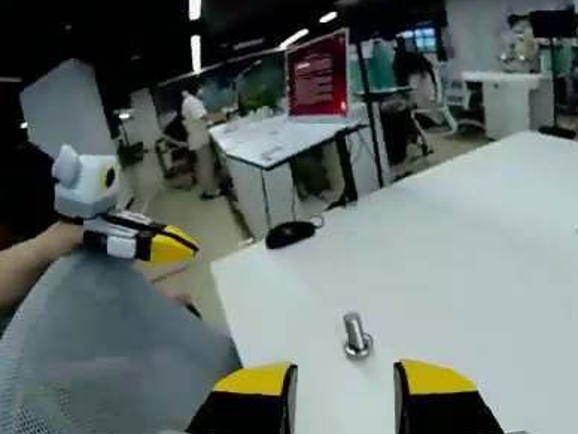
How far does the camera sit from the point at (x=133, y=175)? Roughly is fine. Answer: Approximately 5.3 meters.
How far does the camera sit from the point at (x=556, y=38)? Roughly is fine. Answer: Approximately 2.3 meters.
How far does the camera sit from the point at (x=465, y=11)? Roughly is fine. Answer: Approximately 4.4 meters.
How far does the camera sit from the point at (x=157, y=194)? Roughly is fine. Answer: Approximately 5.4 meters.
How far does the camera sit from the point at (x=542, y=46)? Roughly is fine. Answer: Approximately 2.9 meters.
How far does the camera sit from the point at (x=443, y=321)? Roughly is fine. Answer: Approximately 0.4 meters.
